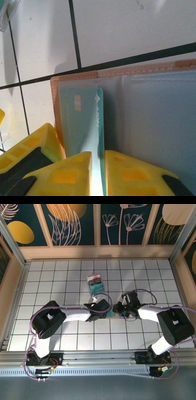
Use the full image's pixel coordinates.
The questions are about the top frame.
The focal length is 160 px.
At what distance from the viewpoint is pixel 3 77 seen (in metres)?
0.210

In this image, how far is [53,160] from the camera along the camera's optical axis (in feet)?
0.389

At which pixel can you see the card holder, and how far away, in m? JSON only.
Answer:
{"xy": [167, 123], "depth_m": 0.080}

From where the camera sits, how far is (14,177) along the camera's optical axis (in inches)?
3.69

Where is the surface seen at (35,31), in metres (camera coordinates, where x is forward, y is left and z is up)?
(0.147, 0.058, 0.061)

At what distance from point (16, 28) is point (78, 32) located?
0.310 ft

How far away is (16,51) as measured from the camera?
0.175 m

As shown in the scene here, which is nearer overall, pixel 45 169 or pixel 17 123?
pixel 45 169

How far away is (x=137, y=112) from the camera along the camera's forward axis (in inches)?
3.54

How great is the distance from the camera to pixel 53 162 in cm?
11.9

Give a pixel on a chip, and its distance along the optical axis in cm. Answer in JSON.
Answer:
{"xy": [77, 103], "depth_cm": 10.8}

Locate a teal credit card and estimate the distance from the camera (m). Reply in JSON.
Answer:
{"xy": [100, 118], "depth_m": 0.094}

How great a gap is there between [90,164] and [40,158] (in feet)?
0.157

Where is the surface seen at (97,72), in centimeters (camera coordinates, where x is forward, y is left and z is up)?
(10.8, 0.0, 1.7)

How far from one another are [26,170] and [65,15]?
111 mm

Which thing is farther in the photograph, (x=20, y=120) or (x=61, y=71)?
(x=20, y=120)

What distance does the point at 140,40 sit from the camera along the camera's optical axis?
8.7 centimetres

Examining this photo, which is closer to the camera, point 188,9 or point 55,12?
point 188,9

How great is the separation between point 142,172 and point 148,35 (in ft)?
0.216

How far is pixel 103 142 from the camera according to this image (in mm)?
95
